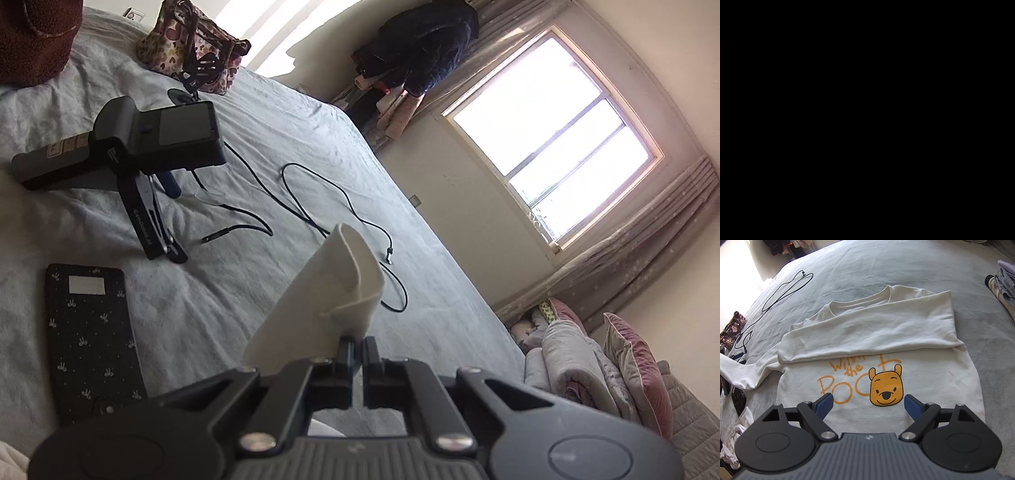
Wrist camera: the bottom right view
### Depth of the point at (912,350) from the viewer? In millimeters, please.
Approx. 190 millimeters.

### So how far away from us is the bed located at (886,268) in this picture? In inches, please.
Approx. 13.2 inches.

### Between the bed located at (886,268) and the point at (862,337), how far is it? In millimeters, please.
Approx. 268 millimeters.

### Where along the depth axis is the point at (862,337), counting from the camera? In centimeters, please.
Approx. 23.0 centimeters.

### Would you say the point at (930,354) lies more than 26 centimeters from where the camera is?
No.

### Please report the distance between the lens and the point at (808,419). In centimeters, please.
Approx. 6.8 centimeters.

